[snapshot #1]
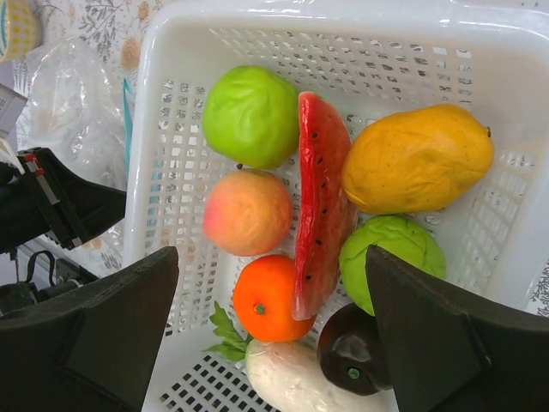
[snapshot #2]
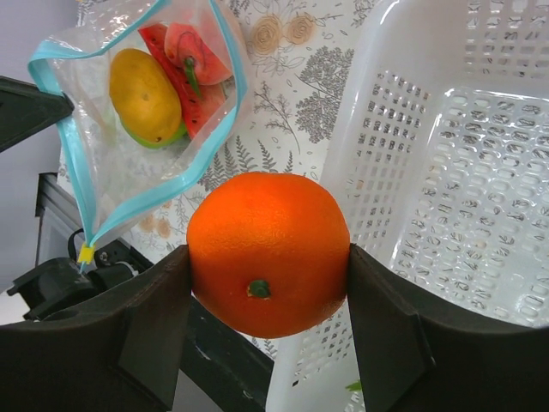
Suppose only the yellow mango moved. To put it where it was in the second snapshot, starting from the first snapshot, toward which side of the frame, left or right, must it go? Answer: Left.
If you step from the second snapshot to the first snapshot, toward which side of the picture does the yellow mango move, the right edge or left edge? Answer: Right edge.
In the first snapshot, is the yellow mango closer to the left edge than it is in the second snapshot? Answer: No.
